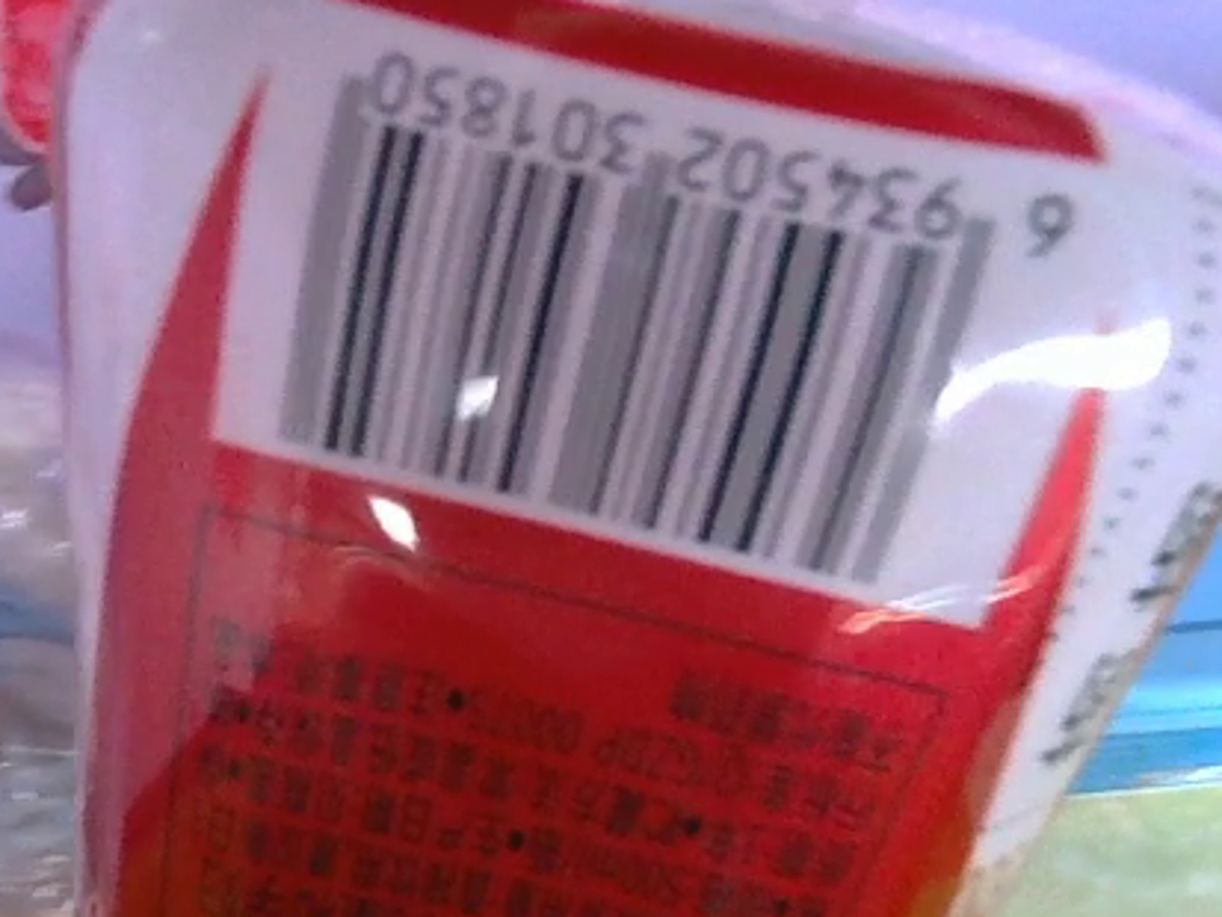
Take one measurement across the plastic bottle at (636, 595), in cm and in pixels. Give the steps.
True size ≈ 5.7 cm
Edge pixels: (78, 564), (1157, 624)
Size in the image = √((1157 − 78)² + (624 − 564)²) = 1081 px
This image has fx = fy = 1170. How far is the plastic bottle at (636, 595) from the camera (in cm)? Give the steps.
Depth = focal length × true size / size in the image = 1170 × 5.7 / 1081 = 6.2 cm
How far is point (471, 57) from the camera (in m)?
0.051
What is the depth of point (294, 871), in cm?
6.4
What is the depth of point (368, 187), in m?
0.053
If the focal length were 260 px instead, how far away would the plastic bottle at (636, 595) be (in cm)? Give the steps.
Depth = focal length × true size / size in the image = 260 × 5.7 / 1081 = 1.4 cm
